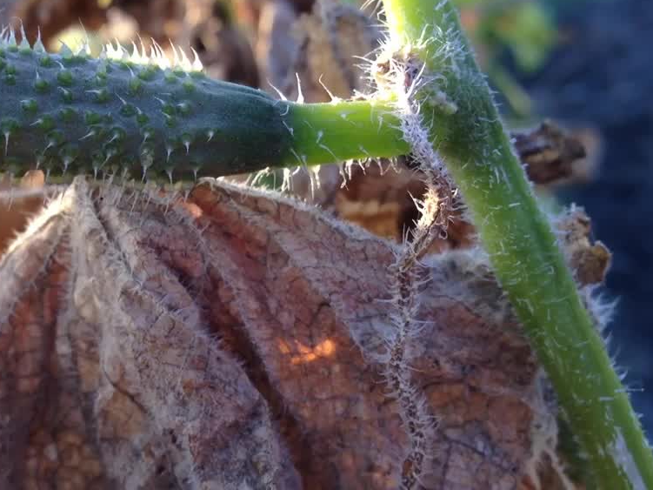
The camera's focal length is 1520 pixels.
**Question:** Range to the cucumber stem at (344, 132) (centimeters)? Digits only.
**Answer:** 15.9

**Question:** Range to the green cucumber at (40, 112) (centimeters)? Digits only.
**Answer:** 14.9

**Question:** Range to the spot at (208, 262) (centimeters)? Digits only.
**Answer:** 17.2

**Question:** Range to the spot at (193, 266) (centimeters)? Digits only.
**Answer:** 17.2

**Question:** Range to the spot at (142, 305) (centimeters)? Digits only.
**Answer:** 16.5

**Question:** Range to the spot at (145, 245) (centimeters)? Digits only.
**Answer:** 16.9

